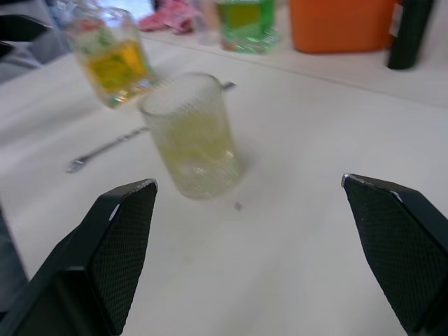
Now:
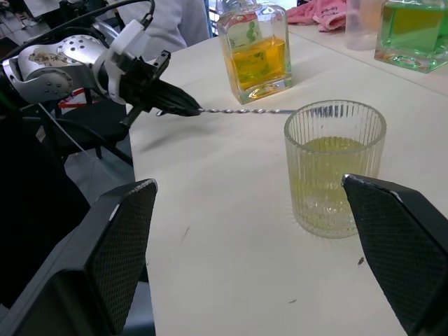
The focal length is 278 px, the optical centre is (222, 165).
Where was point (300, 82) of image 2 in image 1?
[164, 79]
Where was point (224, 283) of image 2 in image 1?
hidden
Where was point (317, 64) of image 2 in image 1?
[177, 62]
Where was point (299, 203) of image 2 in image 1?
[178, 175]
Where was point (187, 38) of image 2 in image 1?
[43, 58]
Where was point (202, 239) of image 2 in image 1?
hidden
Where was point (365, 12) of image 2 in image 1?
[207, 12]
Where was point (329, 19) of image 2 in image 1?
[178, 22]
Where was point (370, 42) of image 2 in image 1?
[217, 37]
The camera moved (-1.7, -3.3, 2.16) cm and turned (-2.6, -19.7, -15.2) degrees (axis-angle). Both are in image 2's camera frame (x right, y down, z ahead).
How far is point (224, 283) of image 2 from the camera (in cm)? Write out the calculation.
Match in image 1: hidden, so can't triangulate
Depth ≈ 21.9 cm
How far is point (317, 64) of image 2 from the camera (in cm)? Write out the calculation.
Match in image 1: (177, 62)
Lens distortion: small
Corrected for the turn = (177, 62) rotated by (2.6, 19.7, 15.2) degrees = (304, 50)
Shift in y = 50 - 64 = -14 px
Pixels from centre = 50 - 165 = -115 px
Depth = (focal length * move down - pixels from centre * move ahead) / shift = (278 * (-3.3) - (-115) * 2.16) / (-14) = (-917.4 - (-248.4)) / (-14) = -669 / (-14) = 47.8 cm
